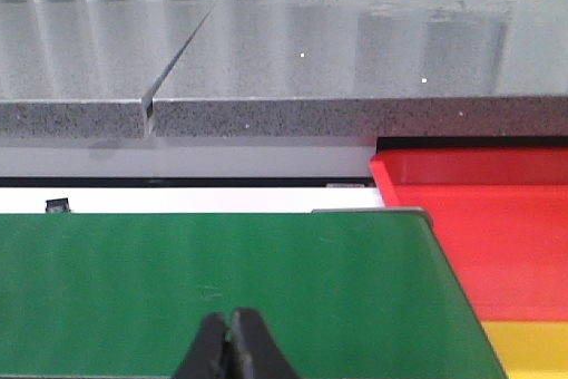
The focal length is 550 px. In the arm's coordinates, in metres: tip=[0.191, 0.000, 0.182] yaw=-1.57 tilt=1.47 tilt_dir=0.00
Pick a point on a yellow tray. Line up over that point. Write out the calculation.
Yellow tray: at (545, 356)
Where the gripper would land: below the picture
Error right in the picture ≈ 0.171 m
Error up in the picture ≈ 0.166 m
Picture right, in the arm's axes = (cos(yaw), sin(yaw)) = (cos(-1.57), sin(-1.57)) = (0.001, -1.000)
Picture up, in the arm's axes = (-sin(yaw), cos(yaw)) = (1.000, 0.001)
Move = error right * picture right + error up * picture up = 0.171 * (0.001, -1.000) + 0.166 * (1.000, 0.001) = (0.166, -0.171) m
New position = tip + move = (0.191, 0.000) + (0.166, -0.171) = (0.357, -0.171) m
Length of the move = sqrt(0.166^2 + (-0.171)^2) = 0.238 m
Lined up before moving (within 0.02 m)? 0.238 >= 0.02, so no
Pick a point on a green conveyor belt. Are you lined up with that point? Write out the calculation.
Green conveyor belt: at (47, 294)
Where the gripper would land: below the picture
Error right in the picture ≈ -0.112 m
Error up in the picture ≈ 0.161 m
Picture right, in the arm's axes = (cos(yaw), sin(yaw)) = (cos(-1.57), sin(-1.57)) = (0.001, -1.000)
Picture up, in the arm's axes = (-sin(yaw), cos(yaw)) = (1.000, 0.001)
Move = error right * picture right + error up * picture up = -0.112 * (0.001, -1.000) + 0.161 * (1.000, 0.001) = (0.161, 0.112) m
New position = tip + move = (0.191, 0.000) + (0.161, 0.112) = (0.352, 0.112) m
Length of the move = sqrt(0.161^2 + 0.112^2) = 0.196 m
Lined up (within 0.02 m)? 0.196 >= 0.02, so no
